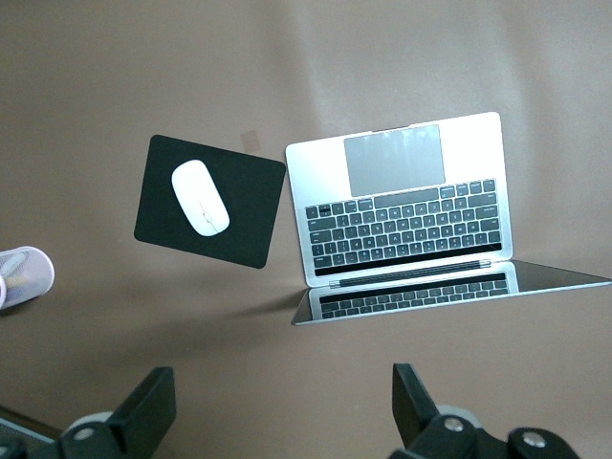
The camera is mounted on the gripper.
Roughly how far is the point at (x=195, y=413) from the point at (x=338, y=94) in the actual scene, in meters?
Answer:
0.539 meters
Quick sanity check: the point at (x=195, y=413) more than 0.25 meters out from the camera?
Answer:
yes
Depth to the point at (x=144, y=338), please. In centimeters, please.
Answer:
58.1 centimeters
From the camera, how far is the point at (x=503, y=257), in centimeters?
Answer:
53.1 centimeters
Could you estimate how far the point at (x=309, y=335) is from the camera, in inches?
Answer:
22.3 inches
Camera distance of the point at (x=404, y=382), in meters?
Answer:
0.131 meters
